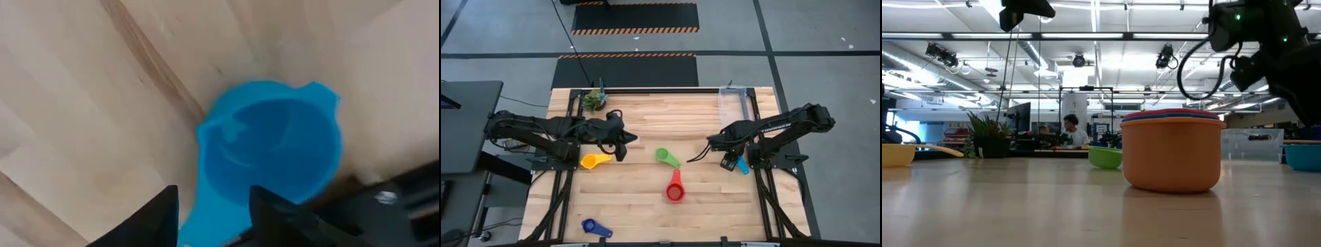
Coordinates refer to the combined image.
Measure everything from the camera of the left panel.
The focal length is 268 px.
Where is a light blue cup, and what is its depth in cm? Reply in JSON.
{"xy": [272, 143], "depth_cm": 17.0}
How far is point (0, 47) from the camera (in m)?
0.144
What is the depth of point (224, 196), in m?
0.150
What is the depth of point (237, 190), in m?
0.158
